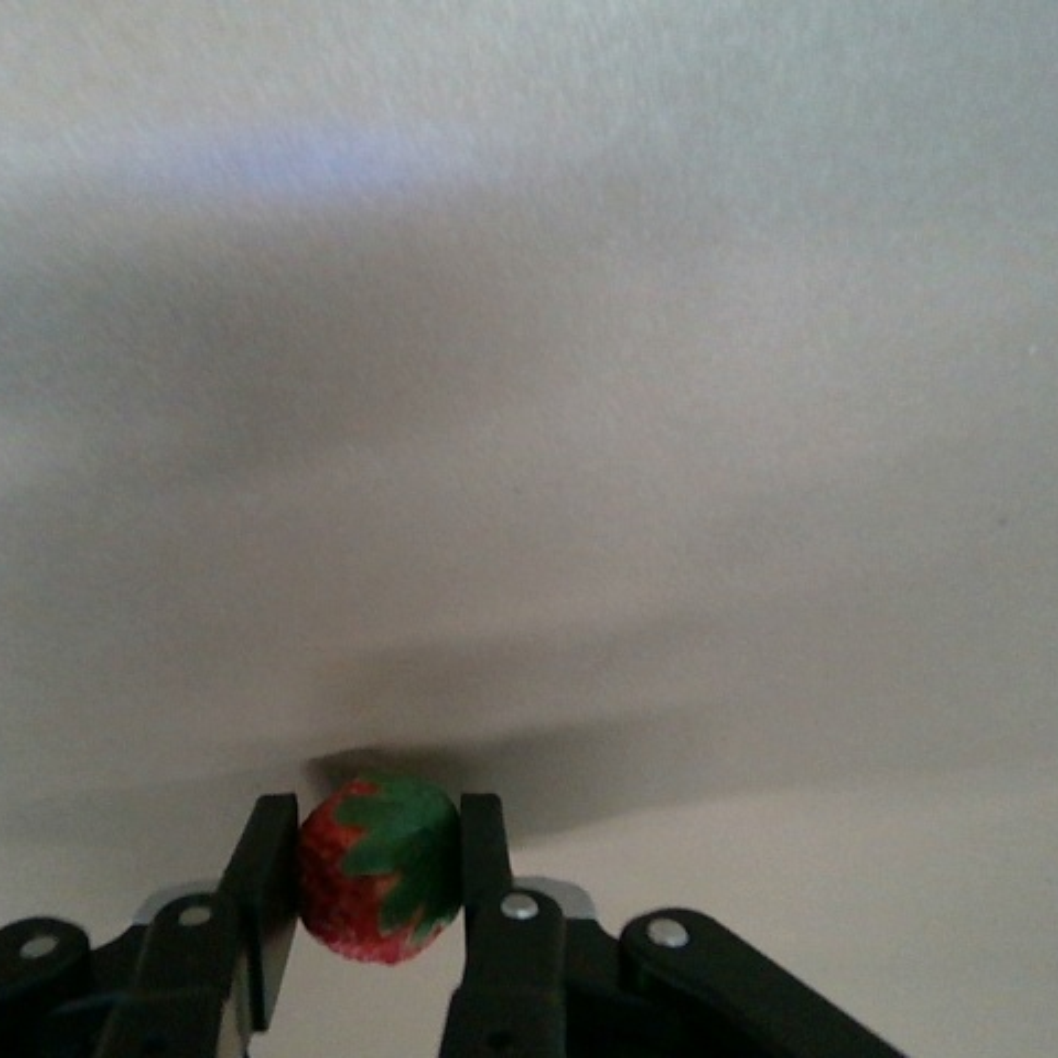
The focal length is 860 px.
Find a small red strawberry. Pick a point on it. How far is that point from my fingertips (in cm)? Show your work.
Where the fingertips would meet: pixel (379, 843), depth ≈ 16.4 cm
Small red strawberry: pixel (378, 869), depth ≈ 13.7 cm
Forward = object depth − fingertip depth = 13.7 − 16.4 = -2.7 cm
Right of the fingertips ≈ 0.2 cm
Down from the fingertips ≈ -0.5 cm
Distance = √(forward² + right² + down²) = √((-2.7)² + 0.2² + (-0.5)²) = 2.8 cm
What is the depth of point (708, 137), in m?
0.12
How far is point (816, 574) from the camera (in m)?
0.14
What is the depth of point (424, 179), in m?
0.12
